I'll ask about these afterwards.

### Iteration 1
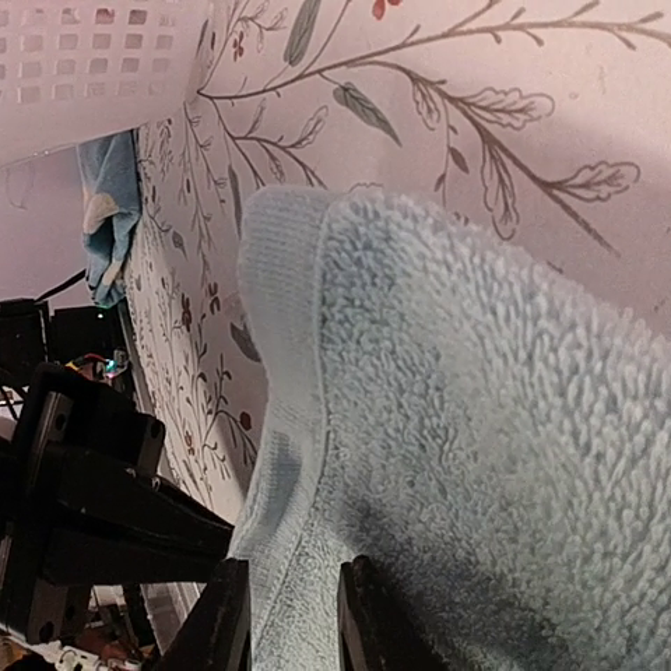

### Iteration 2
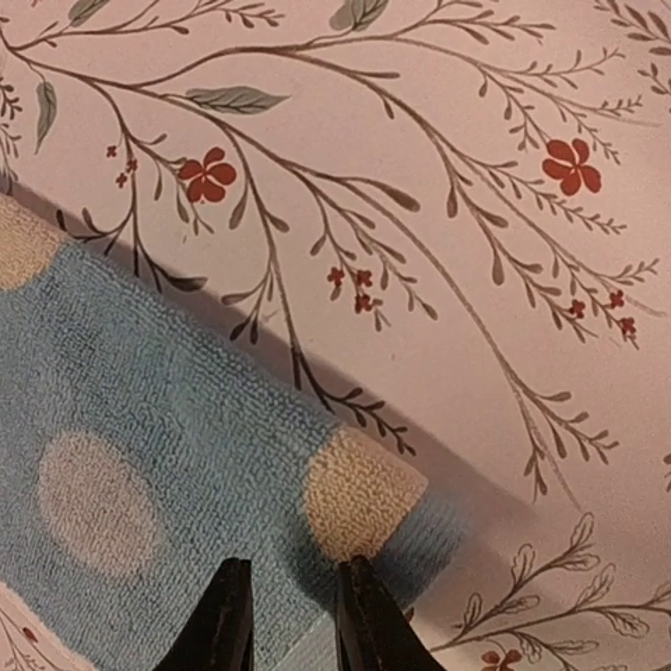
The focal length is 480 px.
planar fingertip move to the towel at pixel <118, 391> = Left by 1.8 inches and up by 0.9 inches.
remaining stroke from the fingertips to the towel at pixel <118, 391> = 1.5 inches.
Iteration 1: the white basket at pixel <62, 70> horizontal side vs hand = Left.
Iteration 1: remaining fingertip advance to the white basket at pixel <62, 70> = 4.6 inches.
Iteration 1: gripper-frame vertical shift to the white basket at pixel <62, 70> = Up by 4.5 inches.
